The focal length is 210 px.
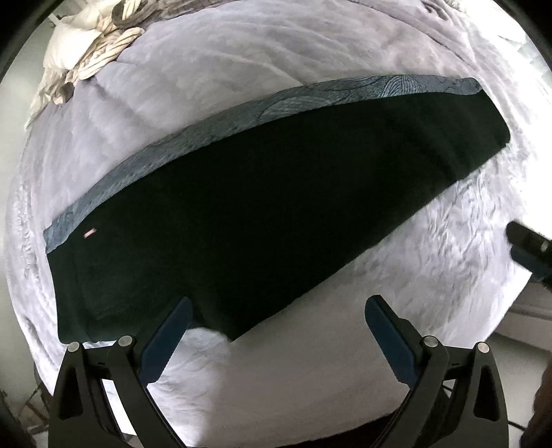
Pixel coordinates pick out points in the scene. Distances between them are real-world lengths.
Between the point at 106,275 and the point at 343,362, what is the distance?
27.3 cm

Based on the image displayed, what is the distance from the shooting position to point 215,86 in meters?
0.209

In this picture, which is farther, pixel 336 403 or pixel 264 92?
pixel 264 92

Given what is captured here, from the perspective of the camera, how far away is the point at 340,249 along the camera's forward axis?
182mm

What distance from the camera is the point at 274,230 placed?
18.4 cm

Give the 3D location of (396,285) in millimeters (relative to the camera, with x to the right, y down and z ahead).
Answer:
(117, 51, 182)

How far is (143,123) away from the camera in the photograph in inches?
8.18

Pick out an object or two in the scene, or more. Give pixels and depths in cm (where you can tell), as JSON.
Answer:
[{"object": "grey-blue patterned strip", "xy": [193, 144], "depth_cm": 19.6}, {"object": "small pink tag", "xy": [90, 234]}, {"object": "pale bed sheet", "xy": [172, 114], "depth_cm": 20.8}]

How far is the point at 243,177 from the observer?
0.624 feet

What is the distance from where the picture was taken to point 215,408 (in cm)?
16.8

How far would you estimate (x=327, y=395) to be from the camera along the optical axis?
0.546 feet

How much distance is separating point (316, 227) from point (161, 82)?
0.294 metres

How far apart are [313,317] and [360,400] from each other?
0.115m

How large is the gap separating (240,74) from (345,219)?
0.707ft

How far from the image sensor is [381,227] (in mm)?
183

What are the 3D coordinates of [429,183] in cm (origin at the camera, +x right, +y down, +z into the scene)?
(16.8, -5.5, 18.7)
